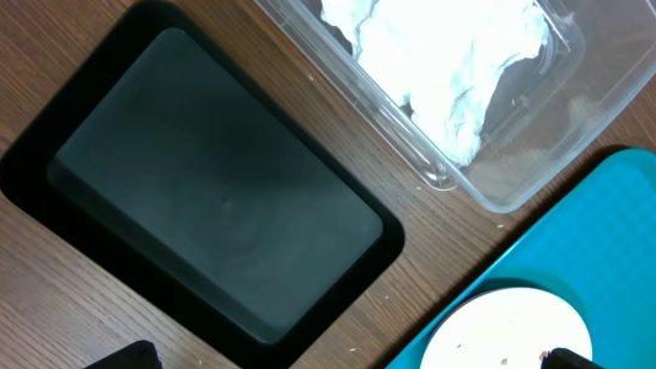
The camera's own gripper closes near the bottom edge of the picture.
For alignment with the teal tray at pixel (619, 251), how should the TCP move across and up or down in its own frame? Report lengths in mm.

right by 279 millimetres / down by 137 millimetres

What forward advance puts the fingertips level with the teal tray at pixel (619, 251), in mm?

291 millimetres

